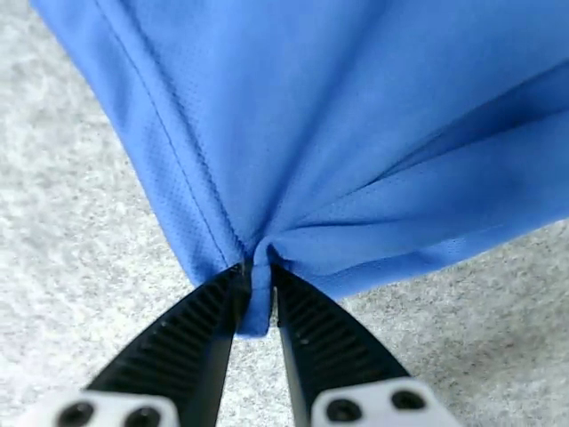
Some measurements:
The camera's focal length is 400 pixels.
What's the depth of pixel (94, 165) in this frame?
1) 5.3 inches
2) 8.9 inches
1
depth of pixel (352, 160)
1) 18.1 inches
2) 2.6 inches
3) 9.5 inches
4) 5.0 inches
4
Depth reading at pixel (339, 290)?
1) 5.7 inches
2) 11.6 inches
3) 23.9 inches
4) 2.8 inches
1
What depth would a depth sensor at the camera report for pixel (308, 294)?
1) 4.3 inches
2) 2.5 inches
1
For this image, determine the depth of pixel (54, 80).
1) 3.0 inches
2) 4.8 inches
2
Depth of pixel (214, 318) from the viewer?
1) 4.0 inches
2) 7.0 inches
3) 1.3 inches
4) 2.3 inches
1
